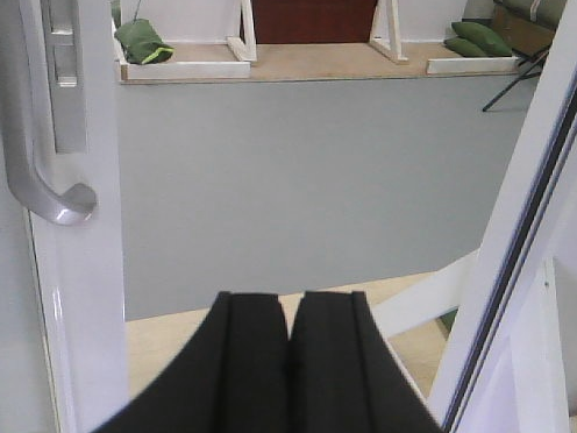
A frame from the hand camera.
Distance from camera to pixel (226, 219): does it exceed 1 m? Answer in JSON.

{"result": true}

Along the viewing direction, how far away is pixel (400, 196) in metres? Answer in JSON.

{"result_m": 2.14}

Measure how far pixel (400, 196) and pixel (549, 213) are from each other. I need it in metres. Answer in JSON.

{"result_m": 1.41}

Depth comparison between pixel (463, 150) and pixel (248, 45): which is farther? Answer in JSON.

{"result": "pixel (248, 45)"}

